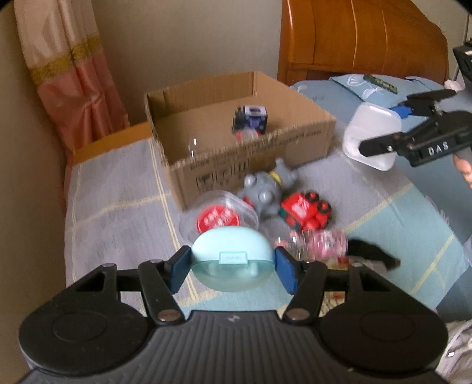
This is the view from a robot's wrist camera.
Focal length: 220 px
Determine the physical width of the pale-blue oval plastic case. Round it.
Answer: 5 cm
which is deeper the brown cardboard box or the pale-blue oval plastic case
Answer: the brown cardboard box
